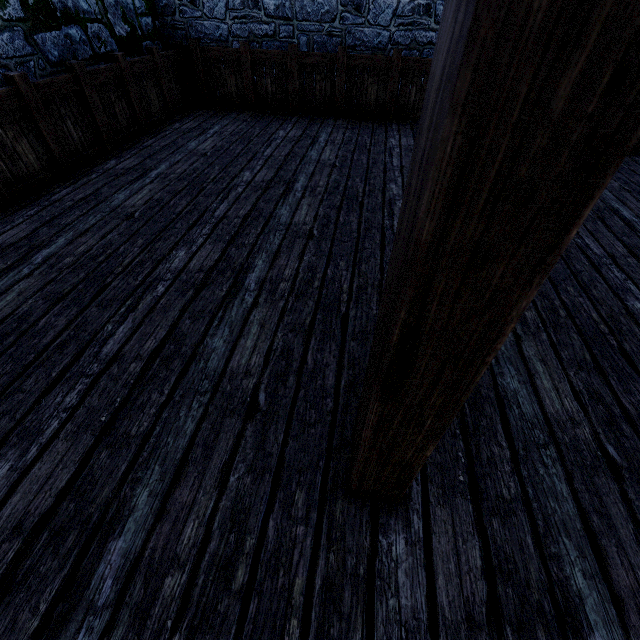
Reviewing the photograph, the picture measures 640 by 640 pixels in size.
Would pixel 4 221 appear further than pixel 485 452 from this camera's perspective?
Yes

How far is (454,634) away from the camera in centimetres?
125

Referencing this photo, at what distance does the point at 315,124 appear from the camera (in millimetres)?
6234

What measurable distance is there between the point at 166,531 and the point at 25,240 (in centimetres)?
324

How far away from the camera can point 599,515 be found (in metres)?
1.55

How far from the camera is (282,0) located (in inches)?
221

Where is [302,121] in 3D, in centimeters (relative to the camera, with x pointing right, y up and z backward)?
(-35, 395, -636)

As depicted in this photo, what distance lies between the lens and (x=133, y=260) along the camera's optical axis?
2936 mm

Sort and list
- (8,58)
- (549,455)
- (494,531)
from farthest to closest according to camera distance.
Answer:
(8,58) → (549,455) → (494,531)

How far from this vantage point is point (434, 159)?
0.49 metres

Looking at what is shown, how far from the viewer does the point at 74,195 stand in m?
3.83

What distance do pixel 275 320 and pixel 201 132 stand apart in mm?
4995

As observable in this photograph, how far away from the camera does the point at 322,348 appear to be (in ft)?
7.38

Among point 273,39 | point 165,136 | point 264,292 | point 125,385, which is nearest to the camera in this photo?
point 125,385

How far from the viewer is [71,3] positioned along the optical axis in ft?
14.3

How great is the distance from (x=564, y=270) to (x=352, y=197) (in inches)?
93.5

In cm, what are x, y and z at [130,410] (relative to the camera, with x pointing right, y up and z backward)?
(-111, -53, -188)

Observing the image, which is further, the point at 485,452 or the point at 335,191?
the point at 335,191

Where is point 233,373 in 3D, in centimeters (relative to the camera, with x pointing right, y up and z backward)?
(-56, -35, -208)

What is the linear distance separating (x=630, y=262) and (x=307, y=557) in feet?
12.7

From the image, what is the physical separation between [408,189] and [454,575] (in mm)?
1582

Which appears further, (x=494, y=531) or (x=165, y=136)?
(x=165, y=136)

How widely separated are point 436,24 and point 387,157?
109 inches
